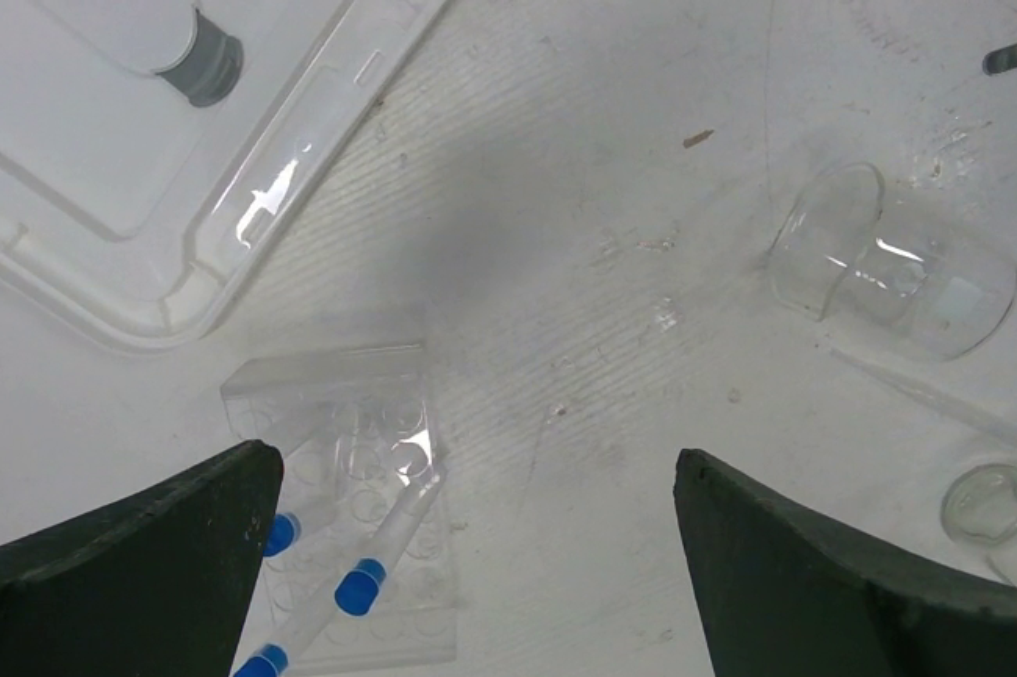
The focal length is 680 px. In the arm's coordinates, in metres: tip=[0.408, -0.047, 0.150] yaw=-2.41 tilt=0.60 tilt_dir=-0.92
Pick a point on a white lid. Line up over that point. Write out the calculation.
White lid: at (116, 194)
Going straight down, the gripper lands at: (471, 330)
Error right in the image ≈ -0.135 m
Error up in the image ≈ 0.056 m
Image right, in the arm's axes = (cos(yaw), sin(yaw)) = (cos(-2.41), sin(-2.41)) = (-0.744, -0.668)
Image up, in the arm's axes = (-sin(yaw), cos(yaw)) = (0.668, -0.744)
Move = error right * image right + error up * image up = -0.135 * (-0.744, -0.668) + 0.056 * (0.668, -0.744) = (0.138, 0.049) m
New position = tip + move = (0.408, -0.047) + (0.138, 0.049) = (0.546, 0.002) m
Distance to move = sqrt(0.138^2 + 0.049^2) = 0.146 m
Lined up before moving (within 0.02 m)? 0.146 >= 0.02, so no
